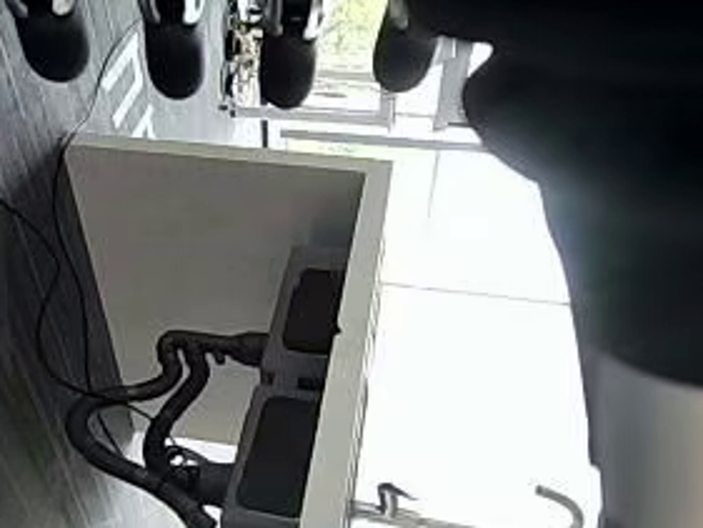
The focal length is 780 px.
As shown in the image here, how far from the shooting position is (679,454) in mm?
67

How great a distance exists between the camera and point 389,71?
0.181 metres

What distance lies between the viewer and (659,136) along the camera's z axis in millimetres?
55

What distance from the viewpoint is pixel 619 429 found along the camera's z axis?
0.232ft

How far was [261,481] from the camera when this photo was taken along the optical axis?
1.117 meters

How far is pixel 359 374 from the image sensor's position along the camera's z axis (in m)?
1.198

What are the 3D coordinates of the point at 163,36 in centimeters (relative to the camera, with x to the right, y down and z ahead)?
(-4.5, -5.4, 17.8)

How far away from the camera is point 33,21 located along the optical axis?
0.150m

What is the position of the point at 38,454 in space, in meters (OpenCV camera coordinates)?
(-0.676, 0.407, 1.623)

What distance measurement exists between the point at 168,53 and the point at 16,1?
0.157 feet

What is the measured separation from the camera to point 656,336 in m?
0.062

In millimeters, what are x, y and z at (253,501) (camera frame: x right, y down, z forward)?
(-143, 338, 1095)

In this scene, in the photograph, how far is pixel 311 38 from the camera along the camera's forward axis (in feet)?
0.584
